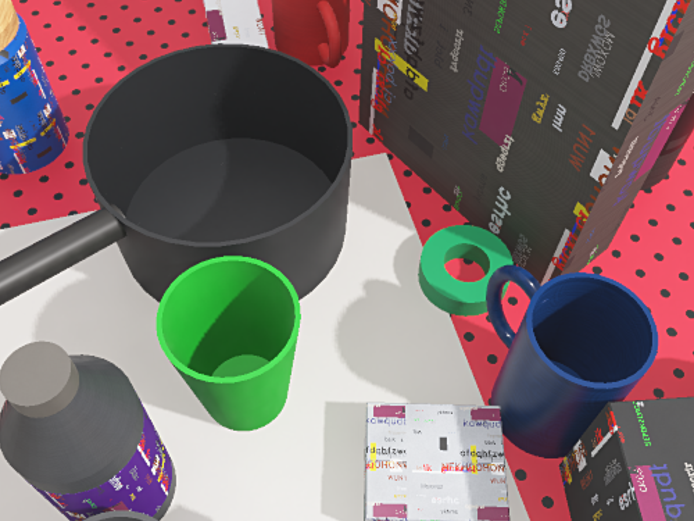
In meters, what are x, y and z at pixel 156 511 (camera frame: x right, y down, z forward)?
(-0.109, 0.143, 0.439)

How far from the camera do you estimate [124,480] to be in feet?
1.245

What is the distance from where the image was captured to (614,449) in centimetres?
38.5

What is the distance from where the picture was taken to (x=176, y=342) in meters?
0.435

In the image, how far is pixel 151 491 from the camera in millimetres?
418

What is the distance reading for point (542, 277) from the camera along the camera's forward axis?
53.7 centimetres

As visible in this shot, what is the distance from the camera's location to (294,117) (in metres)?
0.572

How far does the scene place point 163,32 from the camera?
68.0 centimetres

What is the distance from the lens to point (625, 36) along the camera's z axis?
1.211 ft

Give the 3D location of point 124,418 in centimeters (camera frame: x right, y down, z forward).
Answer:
(-10.5, 7.4, 36.2)

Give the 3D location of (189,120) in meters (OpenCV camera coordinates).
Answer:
(-0.118, -0.105, 0.581)

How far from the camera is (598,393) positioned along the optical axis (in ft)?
1.290
